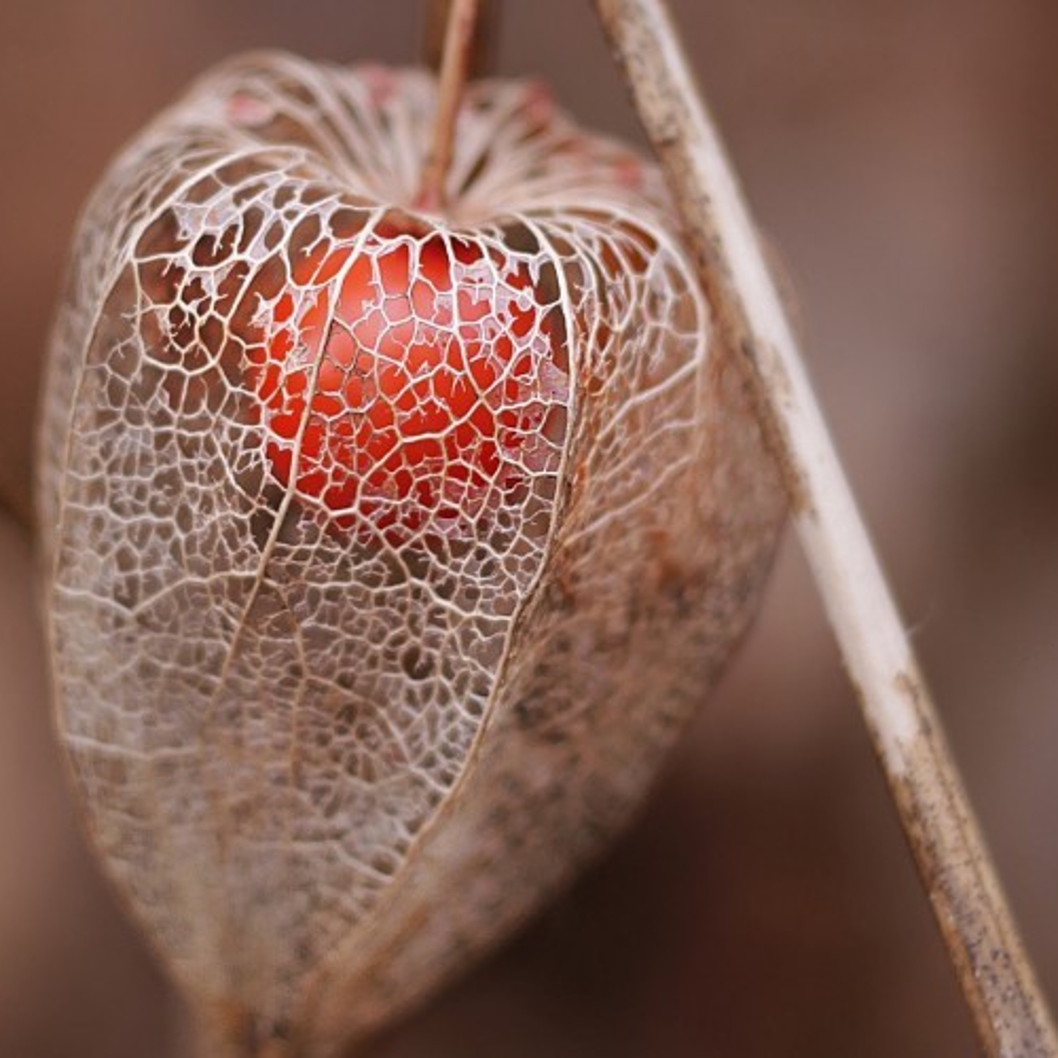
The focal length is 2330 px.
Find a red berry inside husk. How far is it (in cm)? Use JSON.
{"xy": [403, 381], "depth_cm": 9.2}
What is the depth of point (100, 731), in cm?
10.4
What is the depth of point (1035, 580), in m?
0.137
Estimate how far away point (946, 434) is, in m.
0.137
